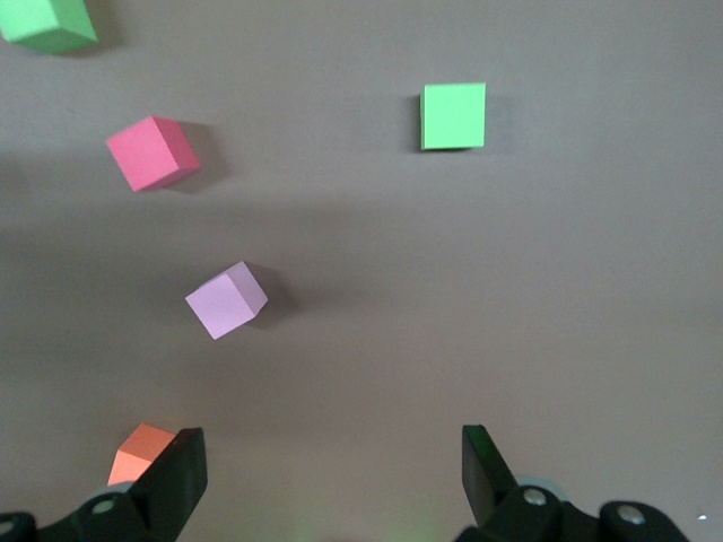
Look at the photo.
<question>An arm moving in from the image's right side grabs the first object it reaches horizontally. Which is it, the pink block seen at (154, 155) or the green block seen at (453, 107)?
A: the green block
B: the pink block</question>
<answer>A</answer>
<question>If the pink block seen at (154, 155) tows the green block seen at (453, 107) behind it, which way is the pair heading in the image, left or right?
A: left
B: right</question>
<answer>A</answer>
